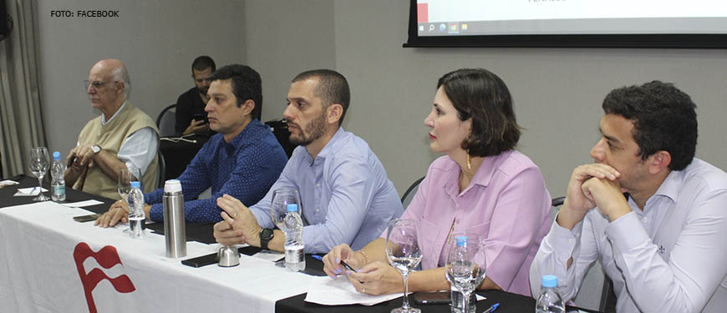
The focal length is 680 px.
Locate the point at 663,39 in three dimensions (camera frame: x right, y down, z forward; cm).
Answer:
(140, -54, 319)

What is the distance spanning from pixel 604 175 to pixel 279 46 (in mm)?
5401

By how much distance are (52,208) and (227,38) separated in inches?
172

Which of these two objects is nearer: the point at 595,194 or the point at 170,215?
the point at 595,194

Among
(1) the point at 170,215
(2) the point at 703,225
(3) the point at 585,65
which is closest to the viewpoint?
(2) the point at 703,225

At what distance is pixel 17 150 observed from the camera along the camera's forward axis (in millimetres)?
5512

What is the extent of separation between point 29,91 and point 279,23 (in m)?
2.35

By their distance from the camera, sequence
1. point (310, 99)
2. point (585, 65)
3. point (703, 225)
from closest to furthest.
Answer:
point (703, 225)
point (310, 99)
point (585, 65)

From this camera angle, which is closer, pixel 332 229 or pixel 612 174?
pixel 612 174

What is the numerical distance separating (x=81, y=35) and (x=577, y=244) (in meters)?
5.23

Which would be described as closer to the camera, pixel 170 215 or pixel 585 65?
pixel 170 215

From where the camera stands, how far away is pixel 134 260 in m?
2.09

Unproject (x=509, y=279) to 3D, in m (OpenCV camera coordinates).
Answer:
(0.39, 0.33, 1.84)

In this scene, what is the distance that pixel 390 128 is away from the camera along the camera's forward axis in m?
4.48

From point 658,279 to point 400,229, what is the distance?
0.60m

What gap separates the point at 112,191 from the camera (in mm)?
3480

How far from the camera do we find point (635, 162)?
67.3 inches

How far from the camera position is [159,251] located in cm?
213

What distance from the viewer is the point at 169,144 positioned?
5.21 metres

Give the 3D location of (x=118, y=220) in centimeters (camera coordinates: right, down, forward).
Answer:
(-88, 23, 247)

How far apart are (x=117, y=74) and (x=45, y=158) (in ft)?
2.44

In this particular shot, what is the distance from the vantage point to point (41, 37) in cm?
572

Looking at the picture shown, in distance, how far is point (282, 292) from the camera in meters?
1.74
